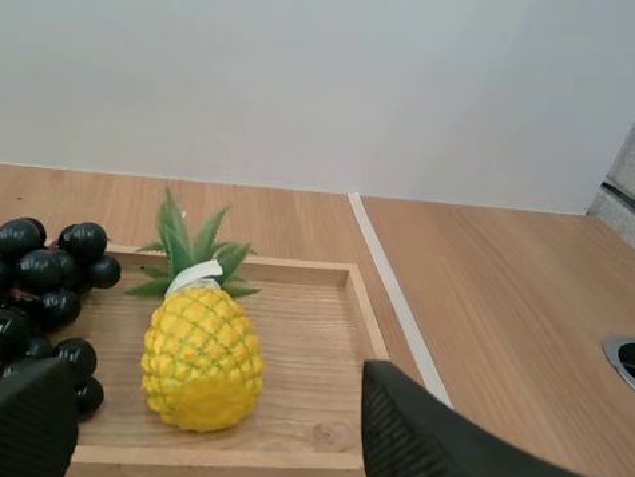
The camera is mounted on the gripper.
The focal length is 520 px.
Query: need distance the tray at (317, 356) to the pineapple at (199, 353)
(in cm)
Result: 10.3 cm.
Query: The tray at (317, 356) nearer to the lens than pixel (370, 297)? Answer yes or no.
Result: Yes.
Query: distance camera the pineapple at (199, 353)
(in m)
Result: 0.221 m.
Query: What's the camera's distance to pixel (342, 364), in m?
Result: 0.307 m.
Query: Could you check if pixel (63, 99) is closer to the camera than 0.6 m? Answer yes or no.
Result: Yes.
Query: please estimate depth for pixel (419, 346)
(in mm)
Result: 346 mm.
